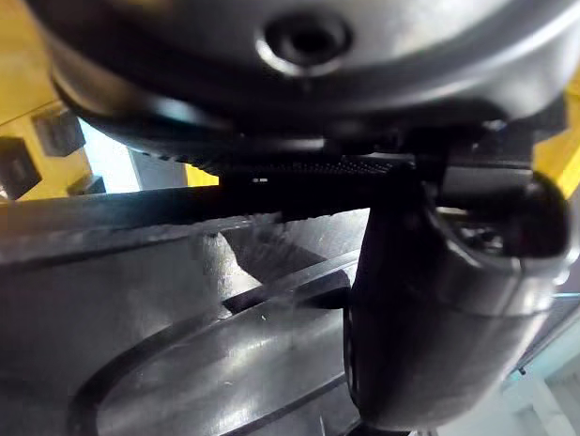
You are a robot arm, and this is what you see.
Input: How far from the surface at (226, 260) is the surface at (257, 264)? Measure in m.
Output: 0.010 meters.
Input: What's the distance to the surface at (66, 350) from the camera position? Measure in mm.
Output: 71 millimeters.
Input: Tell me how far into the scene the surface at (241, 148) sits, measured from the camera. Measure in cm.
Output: 6.0 centimeters.
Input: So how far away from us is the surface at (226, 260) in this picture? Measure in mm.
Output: 82 millimeters.
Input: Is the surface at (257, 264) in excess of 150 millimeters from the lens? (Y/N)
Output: N.
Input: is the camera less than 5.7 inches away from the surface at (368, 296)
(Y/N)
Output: Y.
